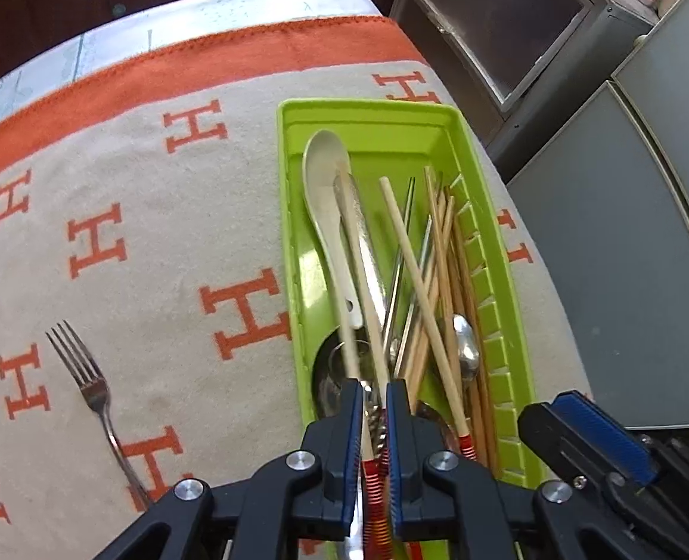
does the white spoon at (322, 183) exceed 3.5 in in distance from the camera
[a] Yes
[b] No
a
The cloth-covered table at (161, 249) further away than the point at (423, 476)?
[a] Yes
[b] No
a
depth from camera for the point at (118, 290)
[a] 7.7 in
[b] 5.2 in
a
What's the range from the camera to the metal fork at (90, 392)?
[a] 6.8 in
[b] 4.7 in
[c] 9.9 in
a
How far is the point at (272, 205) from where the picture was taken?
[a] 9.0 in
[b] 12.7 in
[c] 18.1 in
a
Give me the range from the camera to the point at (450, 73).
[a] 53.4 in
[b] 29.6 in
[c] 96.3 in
b
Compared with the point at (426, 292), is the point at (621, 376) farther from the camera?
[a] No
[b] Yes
b
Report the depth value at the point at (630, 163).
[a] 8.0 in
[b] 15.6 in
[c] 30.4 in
b
